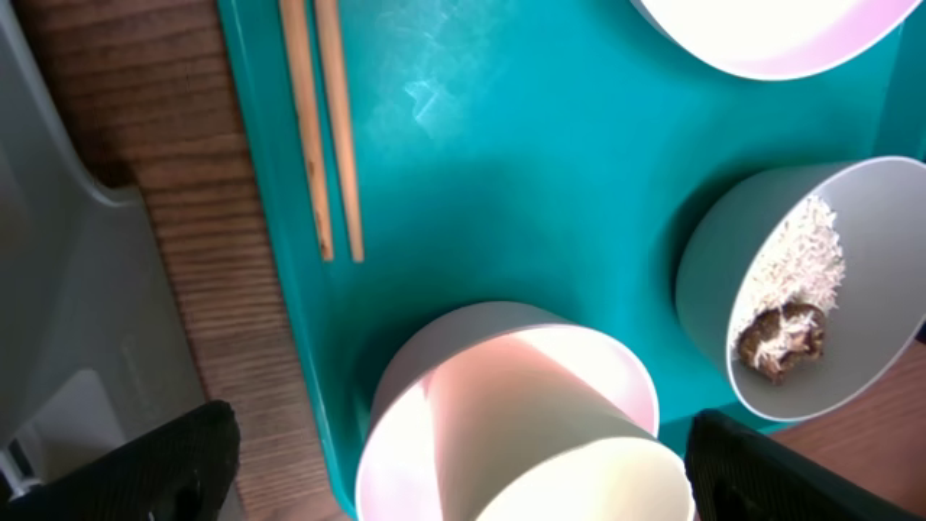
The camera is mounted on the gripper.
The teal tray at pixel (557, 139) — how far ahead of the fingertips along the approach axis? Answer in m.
0.119 meters
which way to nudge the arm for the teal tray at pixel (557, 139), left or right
right
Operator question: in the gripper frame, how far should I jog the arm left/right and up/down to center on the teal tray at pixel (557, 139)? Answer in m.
0.038 meters to the right; 0.033 meters up
